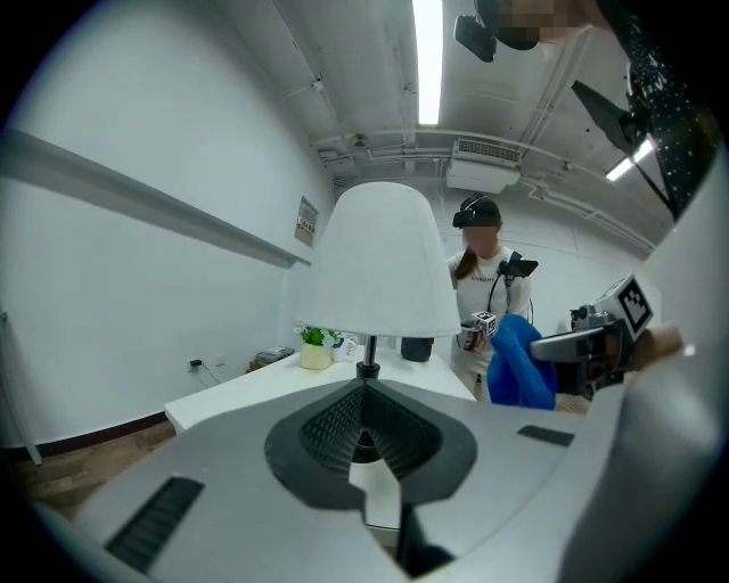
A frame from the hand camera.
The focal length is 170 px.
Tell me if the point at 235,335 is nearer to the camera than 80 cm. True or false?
false
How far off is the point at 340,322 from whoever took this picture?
13 cm
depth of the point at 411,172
240 cm
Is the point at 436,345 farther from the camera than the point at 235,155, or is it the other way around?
the point at 436,345
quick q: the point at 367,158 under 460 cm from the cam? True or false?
true
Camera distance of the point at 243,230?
120 cm
